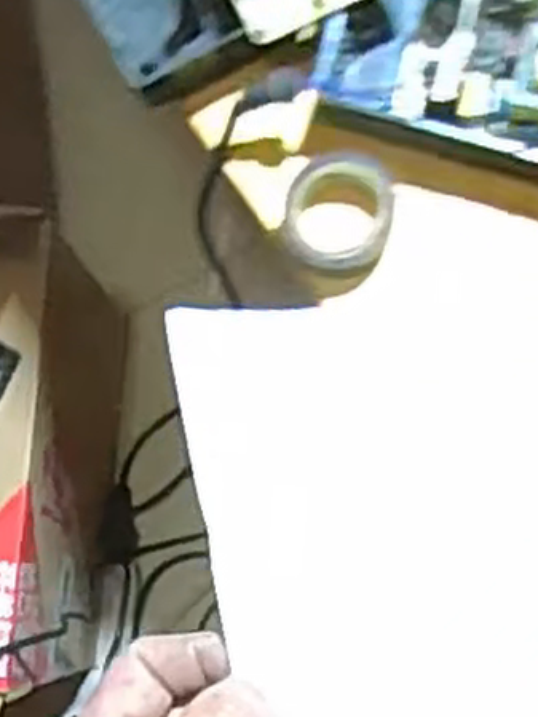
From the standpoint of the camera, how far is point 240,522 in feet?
1.199

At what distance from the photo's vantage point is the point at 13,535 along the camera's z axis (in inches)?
29.22

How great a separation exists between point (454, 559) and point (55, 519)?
0.506 metres

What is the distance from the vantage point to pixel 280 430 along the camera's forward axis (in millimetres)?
381

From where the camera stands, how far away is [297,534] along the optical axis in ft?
1.205

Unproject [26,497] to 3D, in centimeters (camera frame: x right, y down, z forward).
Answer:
(-15.7, 9.2, 75.2)

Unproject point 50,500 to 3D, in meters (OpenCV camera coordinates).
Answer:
(-0.154, 0.102, 0.815)

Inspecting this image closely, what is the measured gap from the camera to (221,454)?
367 mm

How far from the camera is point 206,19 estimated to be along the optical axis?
50.5 centimetres

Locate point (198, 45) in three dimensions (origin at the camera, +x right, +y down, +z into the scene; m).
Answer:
(-0.027, -0.124, 0.494)

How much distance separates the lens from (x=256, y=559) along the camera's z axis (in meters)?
0.365

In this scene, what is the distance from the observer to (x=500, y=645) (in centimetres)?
35.1

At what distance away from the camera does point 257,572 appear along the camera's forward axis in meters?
0.365
